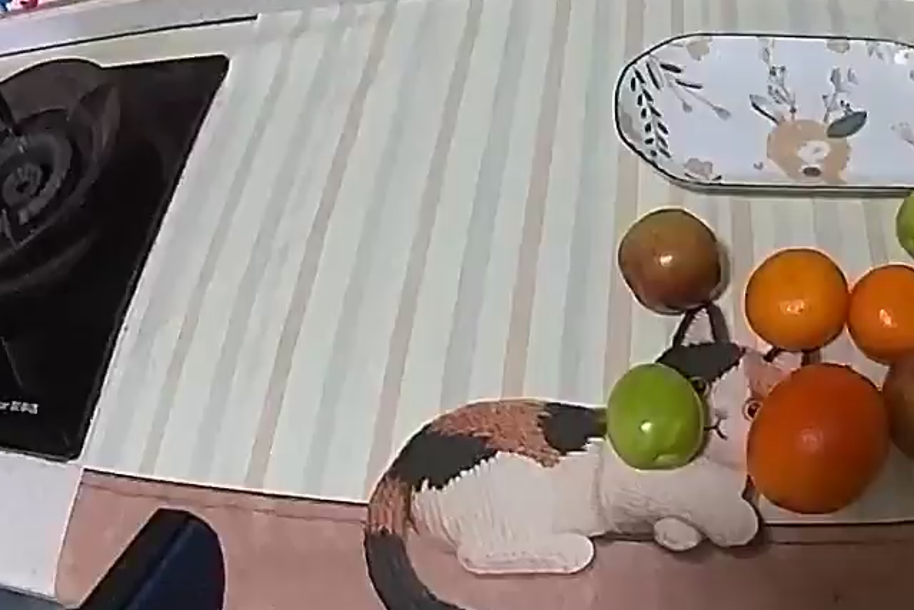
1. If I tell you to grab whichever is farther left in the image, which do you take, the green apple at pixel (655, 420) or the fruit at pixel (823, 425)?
the green apple
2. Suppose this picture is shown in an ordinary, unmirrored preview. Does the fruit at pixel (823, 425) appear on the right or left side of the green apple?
right
